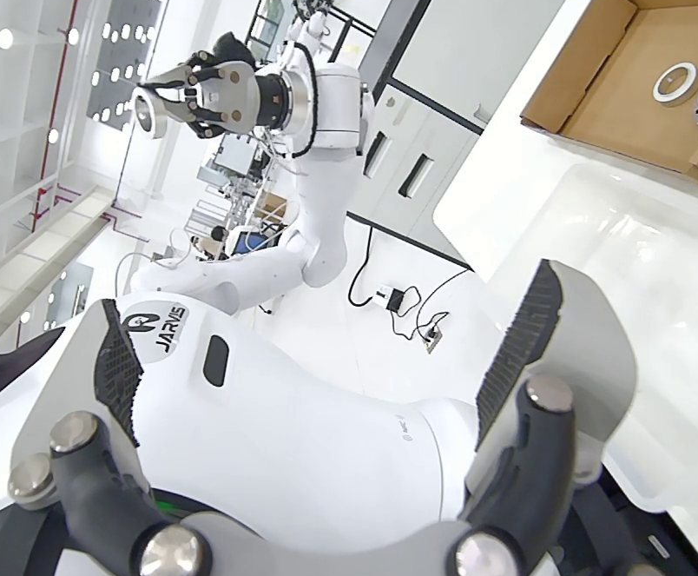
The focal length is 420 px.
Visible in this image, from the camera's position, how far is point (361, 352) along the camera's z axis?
9.008 feet

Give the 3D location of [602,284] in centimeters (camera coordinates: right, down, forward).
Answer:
(29.4, -0.2, 49.2)

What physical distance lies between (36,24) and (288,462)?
6.617m

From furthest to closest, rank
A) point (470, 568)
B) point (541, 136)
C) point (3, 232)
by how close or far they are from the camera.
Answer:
point (3, 232) → point (541, 136) → point (470, 568)

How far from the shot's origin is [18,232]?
5720 millimetres

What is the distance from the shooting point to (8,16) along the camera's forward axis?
14.110ft

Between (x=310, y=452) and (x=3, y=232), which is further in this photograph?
(x=3, y=232)

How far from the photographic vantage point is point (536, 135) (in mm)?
702

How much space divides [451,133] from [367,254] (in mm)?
2149

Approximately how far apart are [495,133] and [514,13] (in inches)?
14.70

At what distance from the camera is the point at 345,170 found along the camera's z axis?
574 millimetres

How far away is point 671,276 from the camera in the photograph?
421 millimetres

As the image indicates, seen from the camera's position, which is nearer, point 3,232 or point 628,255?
point 628,255

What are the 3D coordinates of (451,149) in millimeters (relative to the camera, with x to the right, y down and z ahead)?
(256, -358, 1092)

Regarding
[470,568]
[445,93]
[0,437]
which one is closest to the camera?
[470,568]

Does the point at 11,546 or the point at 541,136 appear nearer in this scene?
the point at 11,546

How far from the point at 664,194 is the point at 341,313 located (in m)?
2.857

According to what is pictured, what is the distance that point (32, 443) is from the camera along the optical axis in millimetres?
77

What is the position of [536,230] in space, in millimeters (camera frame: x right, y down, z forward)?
(218, -66, 500)

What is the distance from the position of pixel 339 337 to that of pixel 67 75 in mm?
5558

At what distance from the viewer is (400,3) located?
1039 millimetres

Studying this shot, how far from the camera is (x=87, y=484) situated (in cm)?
6.8

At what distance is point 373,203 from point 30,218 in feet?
21.960
